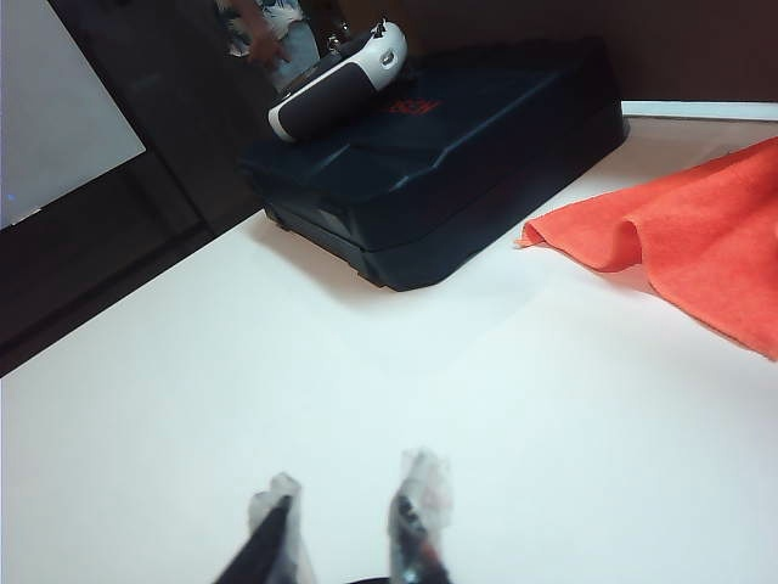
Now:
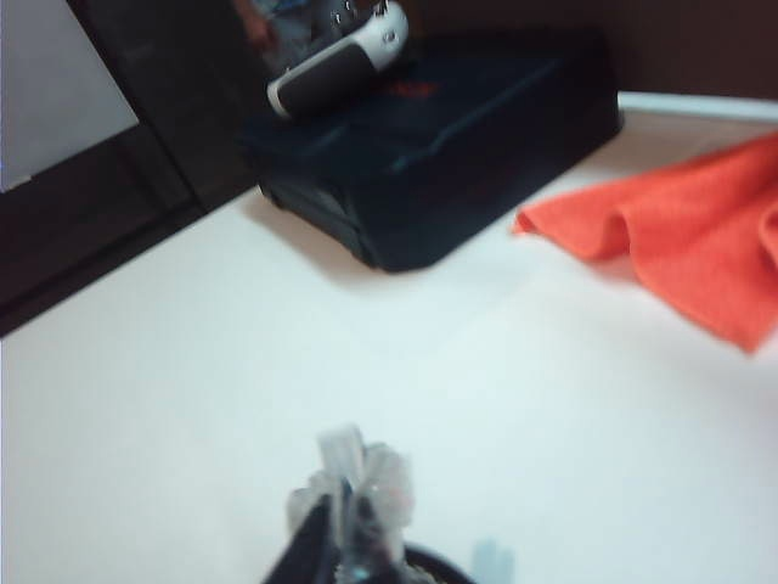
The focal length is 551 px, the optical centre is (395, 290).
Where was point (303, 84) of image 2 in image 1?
[303, 106]
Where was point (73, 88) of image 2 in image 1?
[80, 120]
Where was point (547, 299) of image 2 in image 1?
[559, 312]
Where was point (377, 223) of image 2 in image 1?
[382, 240]
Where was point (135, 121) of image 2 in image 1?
[142, 149]
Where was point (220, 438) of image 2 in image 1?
[228, 467]
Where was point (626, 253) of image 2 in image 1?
[639, 262]
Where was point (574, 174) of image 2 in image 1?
[581, 184]
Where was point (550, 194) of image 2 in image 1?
[556, 204]
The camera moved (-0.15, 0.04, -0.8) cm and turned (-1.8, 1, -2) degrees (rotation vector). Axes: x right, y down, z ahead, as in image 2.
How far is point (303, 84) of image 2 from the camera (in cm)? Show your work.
In image 1: (303, 106)
Lens distortion: small
With the camera's turn undone = (303, 106) rotated by (1.8, -1, 2) degrees = (299, 83)
Parallax in x = 299 − 303 = -4 px, too small to triangulate
Estimated depth ≈ 55.2 cm
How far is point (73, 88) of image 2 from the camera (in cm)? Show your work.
In image 1: (80, 120)
Lens distortion: small
With the camera's turn undone = (80, 120) rotated by (1.8, -1, 2) degrees = (70, 88)
Parallax in x = 70 − 73 = -3 px, too small to triangulate
Estimated depth ≈ 194.6 cm
